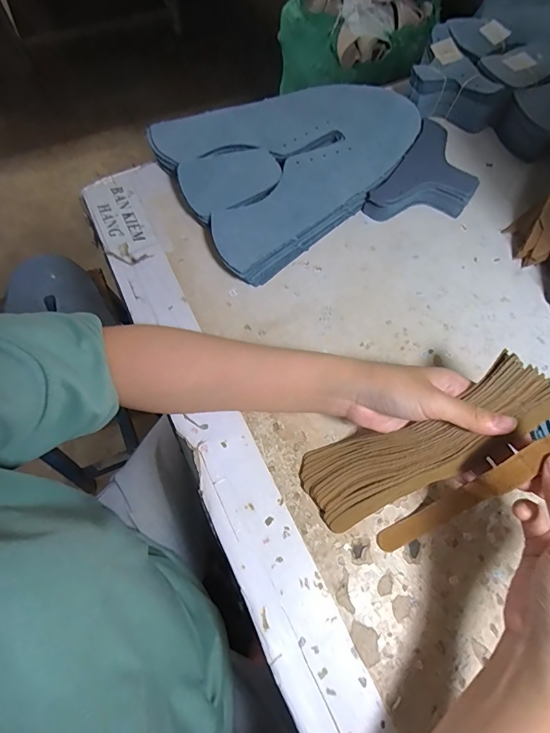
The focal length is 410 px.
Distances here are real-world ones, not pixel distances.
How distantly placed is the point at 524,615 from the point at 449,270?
0.318m

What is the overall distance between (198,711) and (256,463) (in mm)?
176

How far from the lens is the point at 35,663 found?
182 mm

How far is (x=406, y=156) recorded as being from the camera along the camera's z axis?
458 millimetres

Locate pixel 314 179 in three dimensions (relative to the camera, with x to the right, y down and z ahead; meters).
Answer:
(0.043, -0.202, 0.445)

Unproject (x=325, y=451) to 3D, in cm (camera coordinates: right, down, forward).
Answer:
(4.3, 7.3, 35.5)

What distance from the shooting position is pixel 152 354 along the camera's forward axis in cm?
33.2

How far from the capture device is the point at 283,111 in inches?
18.75

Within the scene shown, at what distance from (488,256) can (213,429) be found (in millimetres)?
341

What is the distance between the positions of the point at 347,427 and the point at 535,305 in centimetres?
24.0

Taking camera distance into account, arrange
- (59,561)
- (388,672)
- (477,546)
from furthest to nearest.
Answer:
(477,546), (388,672), (59,561)

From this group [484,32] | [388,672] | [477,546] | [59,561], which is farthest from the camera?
[484,32]

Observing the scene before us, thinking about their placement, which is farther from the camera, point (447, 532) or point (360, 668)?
point (447, 532)

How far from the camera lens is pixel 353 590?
32.1cm

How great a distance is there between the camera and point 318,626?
0.311 m

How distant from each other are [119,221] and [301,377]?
0.936 ft

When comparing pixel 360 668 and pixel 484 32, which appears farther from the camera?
pixel 484 32

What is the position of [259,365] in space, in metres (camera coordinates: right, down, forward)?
(-0.012, -0.001, 0.322)

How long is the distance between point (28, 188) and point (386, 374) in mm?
1731

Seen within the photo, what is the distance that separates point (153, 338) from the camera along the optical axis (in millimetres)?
341

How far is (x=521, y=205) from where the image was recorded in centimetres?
47.2

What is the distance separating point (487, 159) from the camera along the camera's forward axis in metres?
0.496

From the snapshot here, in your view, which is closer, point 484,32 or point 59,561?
point 59,561
